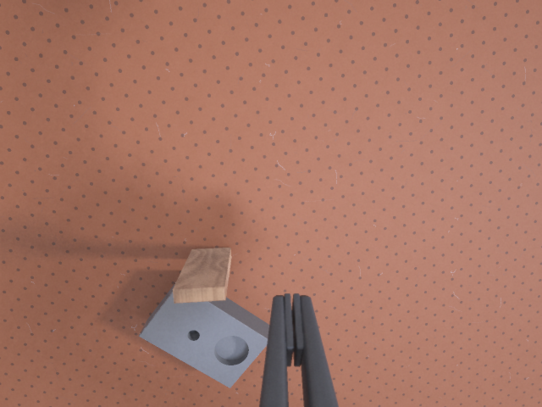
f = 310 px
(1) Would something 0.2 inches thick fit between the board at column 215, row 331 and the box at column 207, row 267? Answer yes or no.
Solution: yes
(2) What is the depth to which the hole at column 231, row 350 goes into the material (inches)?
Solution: 0.2
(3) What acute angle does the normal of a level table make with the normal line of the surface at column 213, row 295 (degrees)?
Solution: 1
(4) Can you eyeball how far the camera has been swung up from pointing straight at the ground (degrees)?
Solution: 14
